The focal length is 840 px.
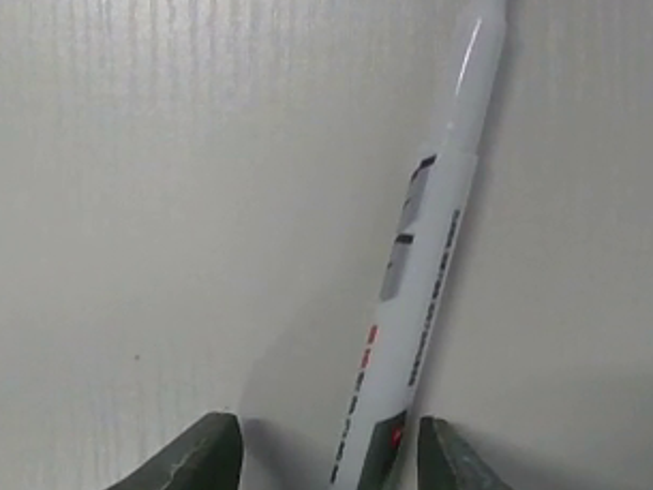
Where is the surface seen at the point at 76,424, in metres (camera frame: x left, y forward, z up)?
(0.047, 0.157, -0.034)

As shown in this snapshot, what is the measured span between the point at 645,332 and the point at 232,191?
7.5cm

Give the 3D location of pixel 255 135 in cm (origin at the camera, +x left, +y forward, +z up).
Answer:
(1.2, 14.8, 1.8)

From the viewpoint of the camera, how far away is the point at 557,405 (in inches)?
5.59

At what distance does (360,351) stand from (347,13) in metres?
0.06

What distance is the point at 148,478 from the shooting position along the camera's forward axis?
0.11 meters

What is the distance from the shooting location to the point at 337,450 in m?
0.15

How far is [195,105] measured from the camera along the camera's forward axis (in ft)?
0.49

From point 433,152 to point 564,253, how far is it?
28 millimetres

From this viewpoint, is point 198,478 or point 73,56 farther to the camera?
point 73,56

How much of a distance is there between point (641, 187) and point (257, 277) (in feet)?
0.22

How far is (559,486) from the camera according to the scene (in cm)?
14.3

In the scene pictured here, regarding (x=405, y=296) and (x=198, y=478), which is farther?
(x=405, y=296)

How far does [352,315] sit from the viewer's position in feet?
0.48

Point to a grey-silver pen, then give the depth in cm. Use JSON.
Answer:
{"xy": [399, 304], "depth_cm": 14.3}

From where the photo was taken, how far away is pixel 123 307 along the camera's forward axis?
6.05 inches

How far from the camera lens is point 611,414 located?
0.461 ft
